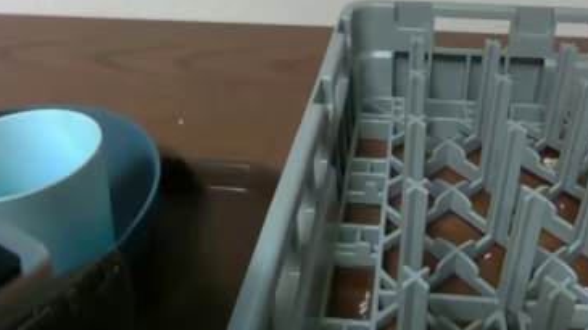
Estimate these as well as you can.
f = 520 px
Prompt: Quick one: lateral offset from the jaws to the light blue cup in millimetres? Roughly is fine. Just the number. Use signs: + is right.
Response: -195

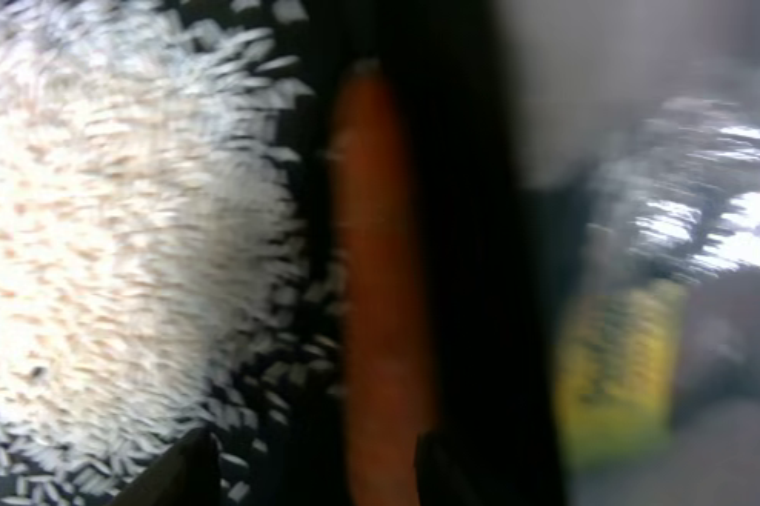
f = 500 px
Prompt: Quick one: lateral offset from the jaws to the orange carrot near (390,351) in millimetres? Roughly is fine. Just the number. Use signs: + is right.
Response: 21

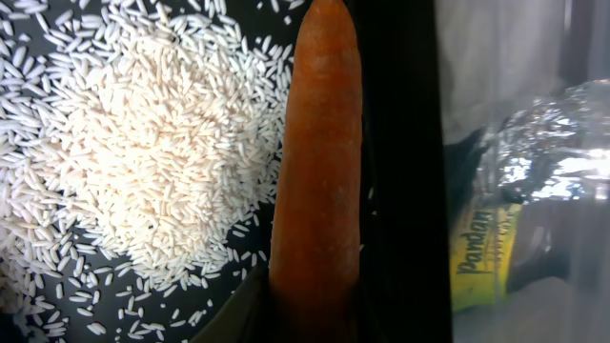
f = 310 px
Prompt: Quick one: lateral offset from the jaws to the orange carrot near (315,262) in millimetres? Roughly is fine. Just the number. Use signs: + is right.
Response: 3

